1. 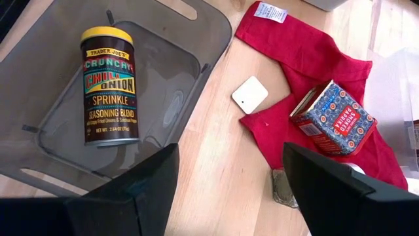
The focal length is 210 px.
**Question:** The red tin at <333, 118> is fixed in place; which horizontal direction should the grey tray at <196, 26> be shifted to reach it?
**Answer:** Right

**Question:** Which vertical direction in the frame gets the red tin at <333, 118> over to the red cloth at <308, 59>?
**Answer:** Up

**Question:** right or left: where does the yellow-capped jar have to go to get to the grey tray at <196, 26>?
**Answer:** Right

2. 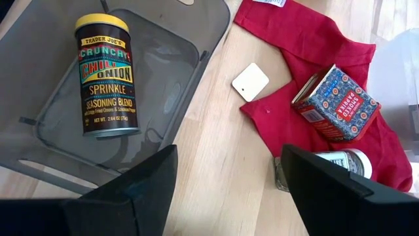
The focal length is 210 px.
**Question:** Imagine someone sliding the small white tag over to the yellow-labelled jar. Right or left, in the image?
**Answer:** Left

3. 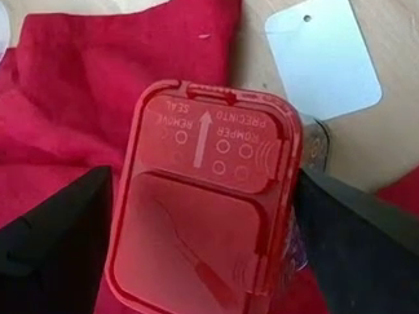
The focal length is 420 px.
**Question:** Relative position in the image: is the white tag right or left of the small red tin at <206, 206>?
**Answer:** Right

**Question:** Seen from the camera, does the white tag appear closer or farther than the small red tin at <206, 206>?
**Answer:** Farther

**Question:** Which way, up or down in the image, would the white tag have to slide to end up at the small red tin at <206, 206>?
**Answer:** Down

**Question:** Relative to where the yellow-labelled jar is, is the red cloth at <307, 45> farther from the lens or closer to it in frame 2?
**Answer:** Farther

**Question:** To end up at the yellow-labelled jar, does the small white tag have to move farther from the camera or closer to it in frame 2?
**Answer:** Closer

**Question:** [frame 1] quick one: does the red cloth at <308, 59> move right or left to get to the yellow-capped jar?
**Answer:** Left

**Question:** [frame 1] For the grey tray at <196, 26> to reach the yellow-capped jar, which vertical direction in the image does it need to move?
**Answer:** Down

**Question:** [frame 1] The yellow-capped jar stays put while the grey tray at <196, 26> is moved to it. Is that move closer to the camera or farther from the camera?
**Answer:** Closer

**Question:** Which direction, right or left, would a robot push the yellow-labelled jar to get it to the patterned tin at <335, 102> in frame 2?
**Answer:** Right

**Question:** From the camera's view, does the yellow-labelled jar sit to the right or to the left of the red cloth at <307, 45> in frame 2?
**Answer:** Left

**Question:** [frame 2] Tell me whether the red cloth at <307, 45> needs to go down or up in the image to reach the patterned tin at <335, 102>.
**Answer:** Down

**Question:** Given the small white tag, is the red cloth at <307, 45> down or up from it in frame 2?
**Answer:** Up

